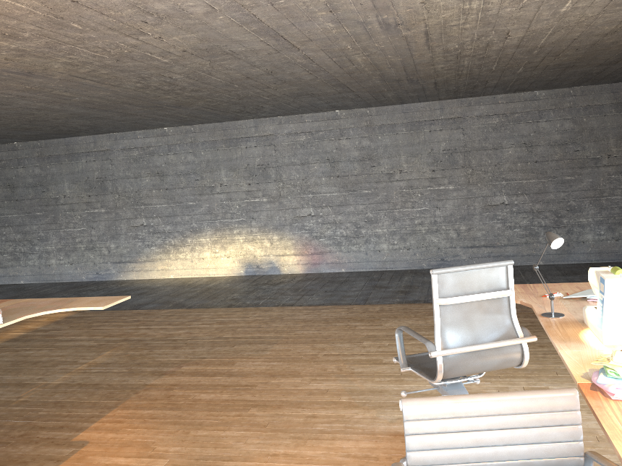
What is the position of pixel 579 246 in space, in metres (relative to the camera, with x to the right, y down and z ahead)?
(3.96, 0.19, 9.61)

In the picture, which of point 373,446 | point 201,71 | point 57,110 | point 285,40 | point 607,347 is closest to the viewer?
point 607,347

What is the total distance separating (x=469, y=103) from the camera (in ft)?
31.9

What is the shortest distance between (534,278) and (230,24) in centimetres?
610

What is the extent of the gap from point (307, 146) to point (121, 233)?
145 inches

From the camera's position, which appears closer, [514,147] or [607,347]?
[607,347]

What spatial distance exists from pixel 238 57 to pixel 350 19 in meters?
1.31

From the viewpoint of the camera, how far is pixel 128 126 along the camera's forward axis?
32.8 ft

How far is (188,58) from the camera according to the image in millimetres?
5004

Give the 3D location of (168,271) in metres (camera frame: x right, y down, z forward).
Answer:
(-2.48, 0.66, 11.05)

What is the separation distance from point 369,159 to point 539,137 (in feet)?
8.33

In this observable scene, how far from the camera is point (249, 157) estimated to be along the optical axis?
10.5 m

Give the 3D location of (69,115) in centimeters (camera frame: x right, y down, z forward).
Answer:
(-312, -152, 803)

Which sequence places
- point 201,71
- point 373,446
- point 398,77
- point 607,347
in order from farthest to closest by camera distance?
point 398,77 > point 201,71 > point 373,446 > point 607,347

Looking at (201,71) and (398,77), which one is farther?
(398,77)

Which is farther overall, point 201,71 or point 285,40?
point 201,71

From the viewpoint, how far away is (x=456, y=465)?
181 centimetres

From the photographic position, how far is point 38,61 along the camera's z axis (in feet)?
15.4

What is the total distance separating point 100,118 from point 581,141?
6949mm

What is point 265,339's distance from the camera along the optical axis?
6.08 m

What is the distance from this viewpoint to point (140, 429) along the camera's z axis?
4.04m

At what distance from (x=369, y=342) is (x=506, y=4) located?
3020mm

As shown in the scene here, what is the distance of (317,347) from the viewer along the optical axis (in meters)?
5.68
